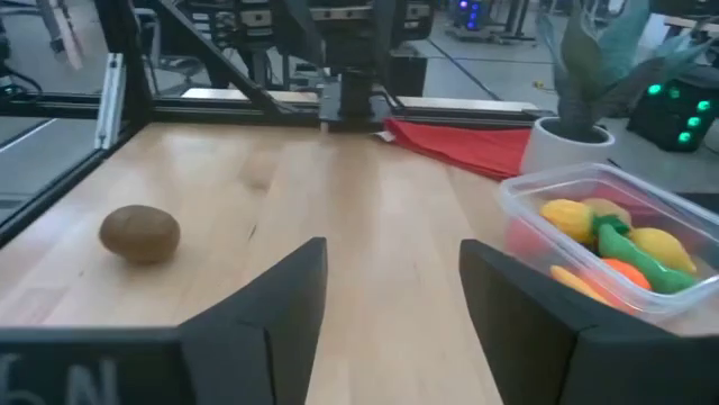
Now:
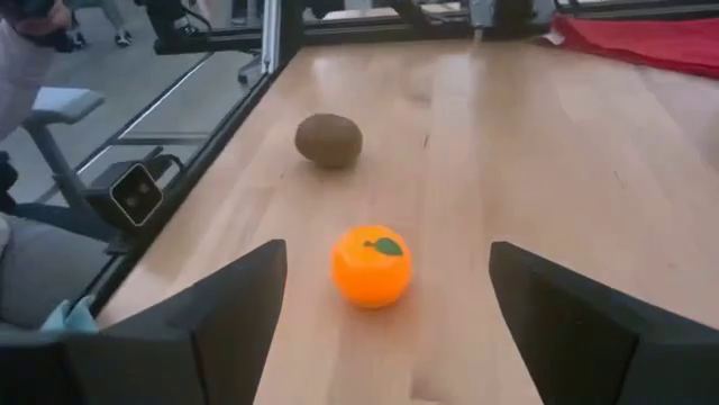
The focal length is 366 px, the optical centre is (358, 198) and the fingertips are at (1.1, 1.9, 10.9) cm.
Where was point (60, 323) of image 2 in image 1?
out of view
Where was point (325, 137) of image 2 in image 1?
[133, 233]
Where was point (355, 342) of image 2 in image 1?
out of view
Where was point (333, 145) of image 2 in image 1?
[142, 241]
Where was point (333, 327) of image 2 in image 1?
out of view
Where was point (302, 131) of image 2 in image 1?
[108, 225]
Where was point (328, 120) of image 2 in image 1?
[140, 214]
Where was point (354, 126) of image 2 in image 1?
[171, 220]
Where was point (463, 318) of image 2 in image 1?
out of view
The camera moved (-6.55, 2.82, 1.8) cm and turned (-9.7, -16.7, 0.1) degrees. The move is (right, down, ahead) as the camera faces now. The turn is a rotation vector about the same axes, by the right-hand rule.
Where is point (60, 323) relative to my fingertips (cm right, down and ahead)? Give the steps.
Match in image 1: out of view, so can't triangulate
Depth by eye ≈ 24.0 cm
Right of the camera ≈ -19.8 cm
Down from the camera ≈ 8.3 cm
Offset = (right, down, depth) − fingertips = (-19.8, 8.3, 24.0) − (1.1, 1.9, 10.9) = (-20.9, 6.4, 13.1) cm
Between the fingers? no
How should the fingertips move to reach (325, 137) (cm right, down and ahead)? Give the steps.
Match in image 1: (133, 233)
Lens distortion: small
Without the rotation = (133, 233) rotated by (9.7, 16.7, -0.1) degrees = (261, 170)
Parallax in x = 261 − 325 = -64 px
Pixels from centre = 261 − 358 = -97 px
Depth = (focal length × move right − pixels from centre × move ahead) / parallax = (366 × (-6.55) − (-97) × 1.8) / (-64) = (-2397.3 − (-174.6)) / (-64) = -2222.7 / (-64) = 34.7 cm
Right of the camera = (x − centre x) × depth / focal length = (325 − 358) × 34.7 / 366 = -3.1 cm
Down from the camera = (y − centre y) × depth / focal length = (137 − 198) × 34.7 / 366 = -5.8 cm
Offset = (right, down, depth) − fingertips = (-3.1, -5.8, 34.7) − (1.1, 1.9, 10.9) = (-4.2, -7.7, 23.8) cm
Between the fingers? no
